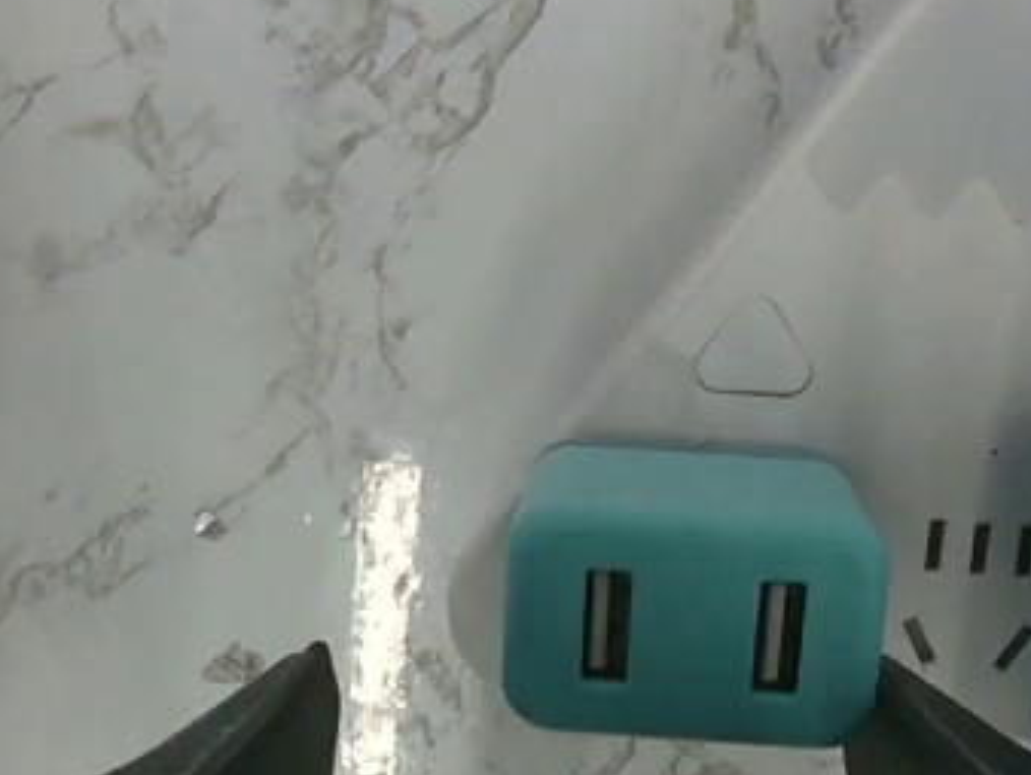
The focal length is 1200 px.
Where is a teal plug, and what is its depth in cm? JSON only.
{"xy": [690, 590], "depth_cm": 13.5}
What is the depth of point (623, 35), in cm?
20.2
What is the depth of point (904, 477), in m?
0.20
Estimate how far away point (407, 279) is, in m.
0.20
